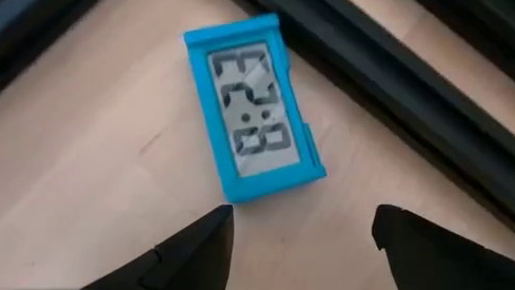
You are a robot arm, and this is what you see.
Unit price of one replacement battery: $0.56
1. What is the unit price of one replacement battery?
$0.56
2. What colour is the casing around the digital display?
Bright blue
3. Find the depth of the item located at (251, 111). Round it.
Approx. 5 inches.
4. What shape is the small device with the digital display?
The device is roughly rectangular.
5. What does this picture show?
A small blue digital timer or clock lies on a light wooden surface, with black rails near the top and dark gripper fingers at the bottom.
